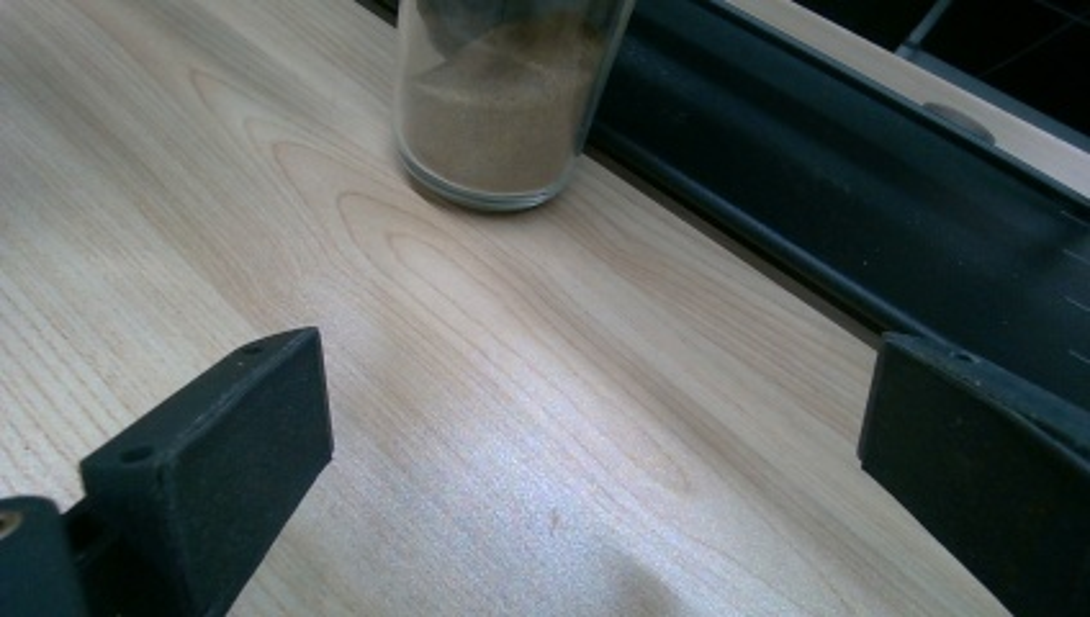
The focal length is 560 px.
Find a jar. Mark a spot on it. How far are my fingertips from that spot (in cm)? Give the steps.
Where the fingertips would meet: pixel (588, 341), depth ≈ 11.2 cm
Jar: pixel (505, 60), depth ≈ 13.8 cm
Ahead = object depth - fingertip depth = 13.8 - 11.2 = 2.6 cm
Right of the fingertips ≈ -1.8 cm
Down from the fingertips ≈ -6.8 cm
Straight-line distance = √(ahead² + right² + down²) = √(2.6² + (-1.8)² + (-6.8)²) = 7.5 cm
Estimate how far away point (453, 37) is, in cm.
13.6
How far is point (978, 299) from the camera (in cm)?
20.4
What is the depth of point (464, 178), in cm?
16.1
